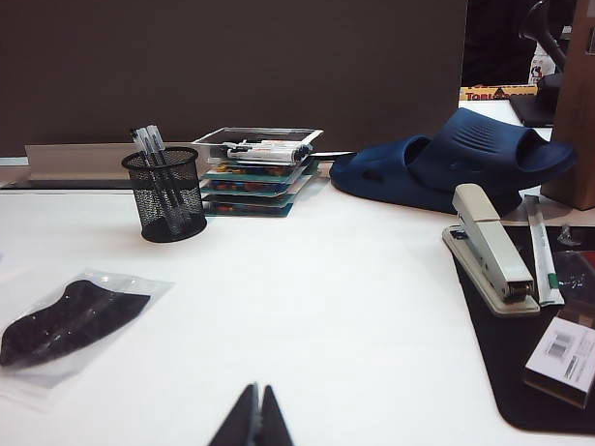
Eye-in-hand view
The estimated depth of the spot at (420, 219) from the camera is 56 centimetres.
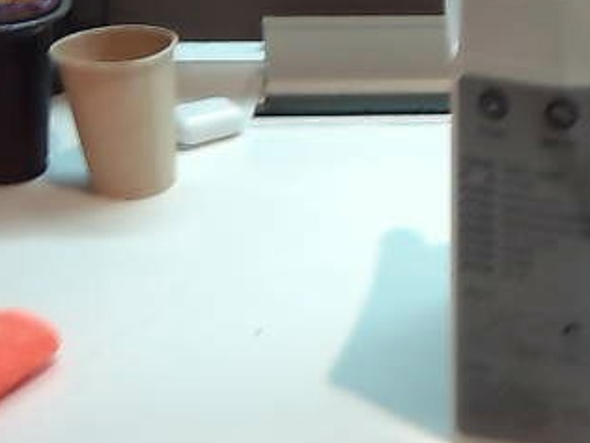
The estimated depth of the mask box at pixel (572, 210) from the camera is 27 centimetres.
